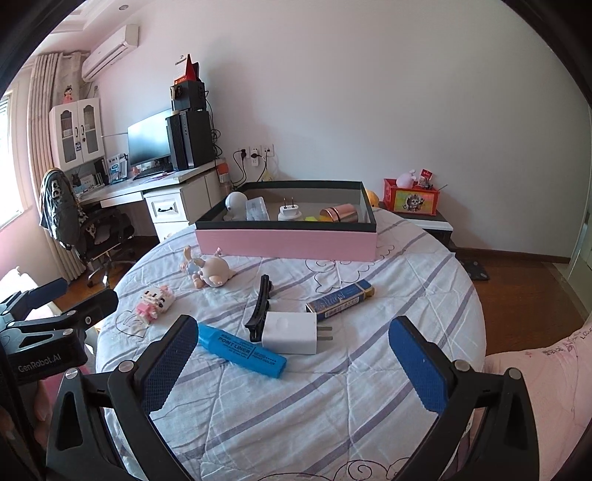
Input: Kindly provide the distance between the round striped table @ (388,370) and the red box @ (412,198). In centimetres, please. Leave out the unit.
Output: 128.2
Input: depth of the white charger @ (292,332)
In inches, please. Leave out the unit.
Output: 7.8
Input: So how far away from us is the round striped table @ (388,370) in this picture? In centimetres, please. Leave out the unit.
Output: 16.8
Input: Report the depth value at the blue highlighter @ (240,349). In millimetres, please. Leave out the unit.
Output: 190
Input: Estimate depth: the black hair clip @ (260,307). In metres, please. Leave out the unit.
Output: 0.237
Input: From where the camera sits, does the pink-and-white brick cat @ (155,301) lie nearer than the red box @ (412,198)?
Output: yes
